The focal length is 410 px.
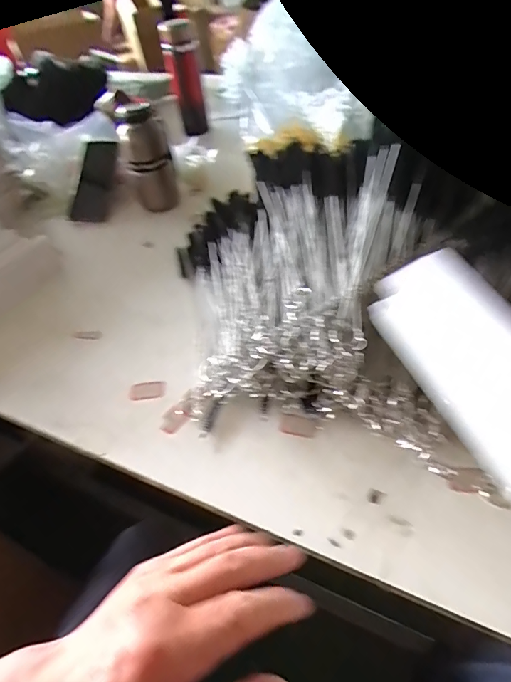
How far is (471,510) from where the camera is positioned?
34.2 cm

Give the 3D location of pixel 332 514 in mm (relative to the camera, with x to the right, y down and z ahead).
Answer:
(66, 149, 350)

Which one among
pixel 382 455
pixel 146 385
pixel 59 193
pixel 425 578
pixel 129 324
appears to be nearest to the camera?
pixel 425 578

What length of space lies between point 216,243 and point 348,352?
0.850 feet

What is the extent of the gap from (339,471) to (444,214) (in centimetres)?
28.3

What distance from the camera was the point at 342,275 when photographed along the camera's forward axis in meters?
0.402

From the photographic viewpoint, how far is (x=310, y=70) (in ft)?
2.339

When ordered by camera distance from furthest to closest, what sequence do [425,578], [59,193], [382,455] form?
1. [59,193]
2. [382,455]
3. [425,578]

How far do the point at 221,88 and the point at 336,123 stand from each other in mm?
543

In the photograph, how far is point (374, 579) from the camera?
316 mm

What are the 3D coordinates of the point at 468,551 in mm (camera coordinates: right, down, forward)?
(171, 168, 325)

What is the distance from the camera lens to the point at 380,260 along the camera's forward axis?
15.70 inches

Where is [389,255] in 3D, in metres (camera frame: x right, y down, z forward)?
(0.131, -0.083, 0.398)

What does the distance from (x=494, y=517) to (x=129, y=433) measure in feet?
1.132

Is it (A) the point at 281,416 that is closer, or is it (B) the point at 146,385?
(A) the point at 281,416

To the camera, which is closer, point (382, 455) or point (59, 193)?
point (382, 455)

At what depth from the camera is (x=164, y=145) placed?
68.1cm

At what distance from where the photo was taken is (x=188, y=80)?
2.827 ft

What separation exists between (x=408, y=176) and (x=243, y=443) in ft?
1.030

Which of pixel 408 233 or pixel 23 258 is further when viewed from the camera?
pixel 23 258

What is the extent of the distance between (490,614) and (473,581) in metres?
0.022

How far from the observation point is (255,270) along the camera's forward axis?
467 millimetres

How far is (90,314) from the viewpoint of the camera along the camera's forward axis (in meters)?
0.556
